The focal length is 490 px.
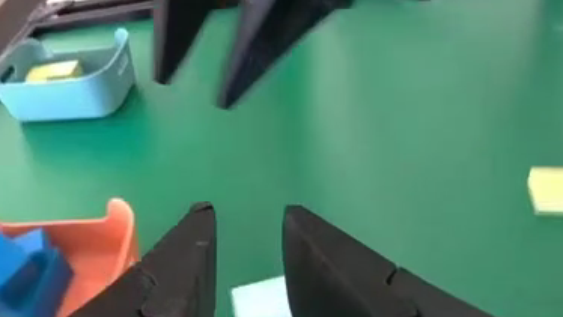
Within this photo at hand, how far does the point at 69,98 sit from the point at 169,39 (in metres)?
0.276

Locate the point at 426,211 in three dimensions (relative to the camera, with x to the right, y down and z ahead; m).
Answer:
(0.102, 0.037, 0.373)

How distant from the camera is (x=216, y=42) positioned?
1.953 feet

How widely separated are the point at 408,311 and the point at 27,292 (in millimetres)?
315

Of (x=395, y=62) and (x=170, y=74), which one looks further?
(x=395, y=62)

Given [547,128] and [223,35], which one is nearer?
[547,128]

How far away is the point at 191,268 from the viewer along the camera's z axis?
0.242ft

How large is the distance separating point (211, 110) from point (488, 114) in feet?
0.822

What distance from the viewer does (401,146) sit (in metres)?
0.426

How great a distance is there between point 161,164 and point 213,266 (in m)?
0.367

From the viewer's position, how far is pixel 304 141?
1.452 feet

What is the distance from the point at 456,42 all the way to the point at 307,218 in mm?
481

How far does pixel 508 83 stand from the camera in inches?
18.56

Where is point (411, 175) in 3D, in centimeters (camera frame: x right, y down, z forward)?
(9.9, 1.2, 40.0)

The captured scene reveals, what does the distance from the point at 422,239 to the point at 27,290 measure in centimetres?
27.0

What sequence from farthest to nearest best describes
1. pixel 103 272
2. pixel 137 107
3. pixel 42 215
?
1. pixel 137 107
2. pixel 42 215
3. pixel 103 272

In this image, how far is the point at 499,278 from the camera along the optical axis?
0.327m

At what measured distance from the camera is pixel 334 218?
1.235 ft

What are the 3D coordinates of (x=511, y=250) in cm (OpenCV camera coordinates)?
(14.6, 5.9, 34.2)

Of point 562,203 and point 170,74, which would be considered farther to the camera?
point 562,203

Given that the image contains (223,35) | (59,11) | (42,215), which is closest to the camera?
(42,215)

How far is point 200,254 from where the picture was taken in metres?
0.079

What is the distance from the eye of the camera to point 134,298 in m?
0.063
